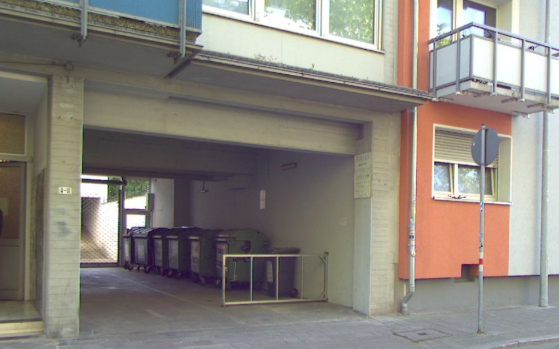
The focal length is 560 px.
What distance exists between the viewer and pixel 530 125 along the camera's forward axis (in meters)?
11.9

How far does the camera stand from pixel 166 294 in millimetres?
11609

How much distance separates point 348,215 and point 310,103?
240cm

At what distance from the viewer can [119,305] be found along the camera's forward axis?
9718 mm

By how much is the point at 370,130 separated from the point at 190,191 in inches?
401

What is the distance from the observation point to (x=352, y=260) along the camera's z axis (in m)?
10.3

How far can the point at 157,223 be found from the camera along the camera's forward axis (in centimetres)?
1863

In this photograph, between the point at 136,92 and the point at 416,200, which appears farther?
the point at 416,200

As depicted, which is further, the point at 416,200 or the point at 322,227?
the point at 322,227

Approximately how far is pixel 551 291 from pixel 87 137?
10921 millimetres

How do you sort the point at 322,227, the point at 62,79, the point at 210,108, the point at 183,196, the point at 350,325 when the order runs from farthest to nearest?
1. the point at 183,196
2. the point at 322,227
3. the point at 210,108
4. the point at 350,325
5. the point at 62,79

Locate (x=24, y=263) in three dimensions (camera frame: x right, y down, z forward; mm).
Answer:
(-4287, 1455, 9626)

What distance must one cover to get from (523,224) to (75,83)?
9039mm

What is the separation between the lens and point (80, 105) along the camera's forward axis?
27.5ft

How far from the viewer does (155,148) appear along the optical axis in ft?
44.5

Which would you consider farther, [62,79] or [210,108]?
[210,108]

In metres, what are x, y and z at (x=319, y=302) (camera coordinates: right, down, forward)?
(0.77, 2.36, 10.58)

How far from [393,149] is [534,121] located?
3771mm

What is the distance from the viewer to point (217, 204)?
16.9 metres

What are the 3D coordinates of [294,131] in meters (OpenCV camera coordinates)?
(0.28, -0.72, 10.00)

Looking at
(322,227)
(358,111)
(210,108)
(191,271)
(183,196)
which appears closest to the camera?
(210,108)

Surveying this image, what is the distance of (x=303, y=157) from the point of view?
12.5 m

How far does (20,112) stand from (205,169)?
573cm
